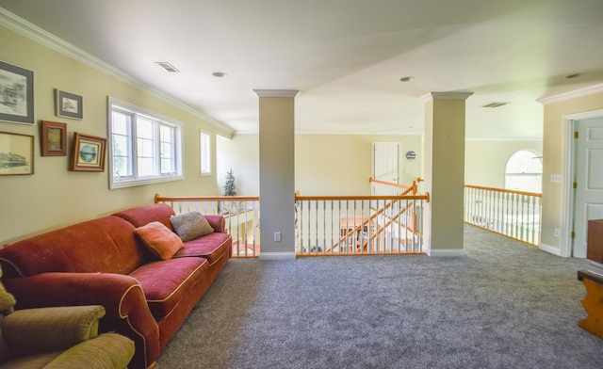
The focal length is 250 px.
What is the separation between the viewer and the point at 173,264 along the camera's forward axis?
230 cm

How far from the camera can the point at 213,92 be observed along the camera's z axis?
11.9ft

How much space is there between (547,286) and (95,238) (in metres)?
4.64

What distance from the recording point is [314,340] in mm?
1934

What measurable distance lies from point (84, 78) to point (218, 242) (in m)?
2.16

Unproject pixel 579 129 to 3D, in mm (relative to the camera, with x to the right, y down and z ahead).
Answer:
(4119, -815, 3668)

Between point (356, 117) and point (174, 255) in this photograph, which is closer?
point (174, 255)

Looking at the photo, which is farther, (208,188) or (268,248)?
(208,188)

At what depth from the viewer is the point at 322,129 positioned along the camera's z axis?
23.2 feet

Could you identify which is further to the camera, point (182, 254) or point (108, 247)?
point (182, 254)

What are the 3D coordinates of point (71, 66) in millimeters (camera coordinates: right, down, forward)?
(-2152, -1105, 2316)

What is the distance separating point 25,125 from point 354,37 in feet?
8.99

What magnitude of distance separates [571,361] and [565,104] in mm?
3794

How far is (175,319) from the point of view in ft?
6.38

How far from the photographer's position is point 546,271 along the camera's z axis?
3.21 metres

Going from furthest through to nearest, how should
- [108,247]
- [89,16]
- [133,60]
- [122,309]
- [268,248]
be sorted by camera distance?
[268,248] → [133,60] → [108,247] → [89,16] → [122,309]

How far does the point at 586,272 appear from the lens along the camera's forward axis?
208 centimetres

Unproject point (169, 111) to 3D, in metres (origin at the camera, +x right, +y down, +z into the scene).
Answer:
(-2.12, -1.17, 3.97)

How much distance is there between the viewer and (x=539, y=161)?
28.8 ft

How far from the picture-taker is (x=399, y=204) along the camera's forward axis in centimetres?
405

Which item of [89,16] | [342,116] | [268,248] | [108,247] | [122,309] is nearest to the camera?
[122,309]

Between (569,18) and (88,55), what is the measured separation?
4076 mm

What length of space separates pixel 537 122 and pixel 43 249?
28.2 feet
